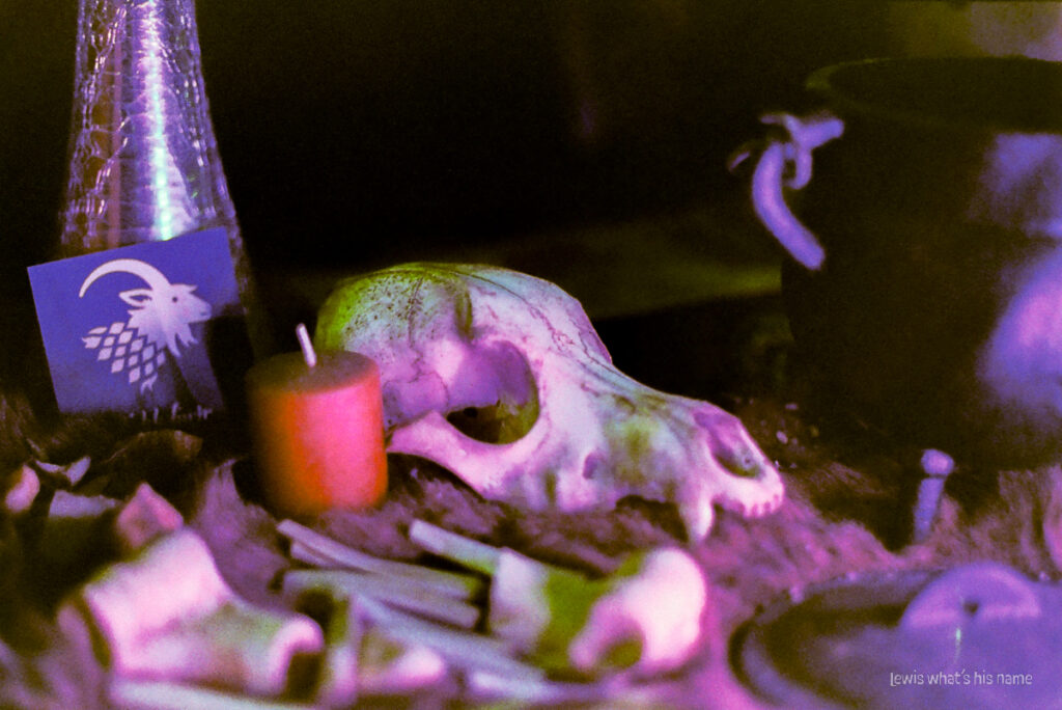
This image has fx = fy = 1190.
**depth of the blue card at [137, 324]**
Approximately 0.383m

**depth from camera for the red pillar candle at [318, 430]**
Approximately 0.338m

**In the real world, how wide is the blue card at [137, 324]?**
Approximately 0.066m

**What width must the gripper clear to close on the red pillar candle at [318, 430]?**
Approximately 0.038m

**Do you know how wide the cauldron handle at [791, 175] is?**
Approximately 0.024m

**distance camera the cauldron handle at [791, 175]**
Approximately 0.353m

